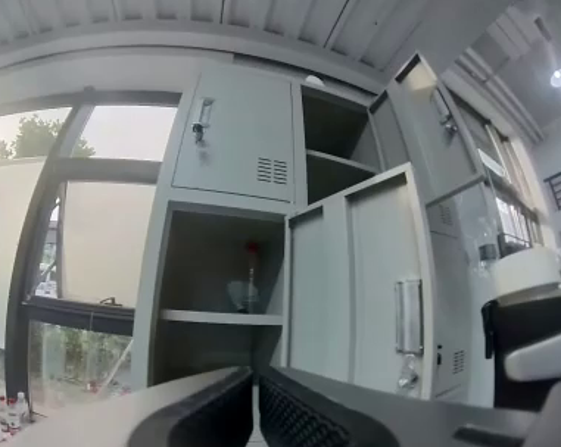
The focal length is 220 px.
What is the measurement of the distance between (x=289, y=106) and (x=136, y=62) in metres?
1.31

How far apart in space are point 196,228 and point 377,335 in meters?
0.48

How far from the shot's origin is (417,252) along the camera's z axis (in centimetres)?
25.9

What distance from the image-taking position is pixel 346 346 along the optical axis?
0.925 ft

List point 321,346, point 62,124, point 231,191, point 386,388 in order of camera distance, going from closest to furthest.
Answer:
point 386,388 → point 321,346 → point 231,191 → point 62,124

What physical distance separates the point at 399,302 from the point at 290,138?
17.33 inches

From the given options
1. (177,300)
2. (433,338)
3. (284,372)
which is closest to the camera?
(284,372)

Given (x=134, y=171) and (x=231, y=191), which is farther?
(x=134, y=171)

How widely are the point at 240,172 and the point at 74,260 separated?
1201mm

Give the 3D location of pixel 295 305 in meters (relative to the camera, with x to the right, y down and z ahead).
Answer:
(0.030, 0.152, 0.399)

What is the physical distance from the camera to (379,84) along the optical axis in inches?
59.63

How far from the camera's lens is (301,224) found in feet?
1.46

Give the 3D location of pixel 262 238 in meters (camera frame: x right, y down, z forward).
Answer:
(-0.052, 0.046, 0.661)

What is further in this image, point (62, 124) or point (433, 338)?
point (62, 124)

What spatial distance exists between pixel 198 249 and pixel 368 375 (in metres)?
0.66

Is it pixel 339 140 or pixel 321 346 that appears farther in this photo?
pixel 339 140

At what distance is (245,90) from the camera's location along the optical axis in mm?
571

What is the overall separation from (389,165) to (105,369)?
1492 mm

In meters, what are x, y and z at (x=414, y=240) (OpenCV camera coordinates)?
(0.171, 0.018, 0.266)

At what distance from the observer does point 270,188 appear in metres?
0.48

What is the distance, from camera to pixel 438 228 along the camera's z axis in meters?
0.61

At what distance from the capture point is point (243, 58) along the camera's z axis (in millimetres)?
1335

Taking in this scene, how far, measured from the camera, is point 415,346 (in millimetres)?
219
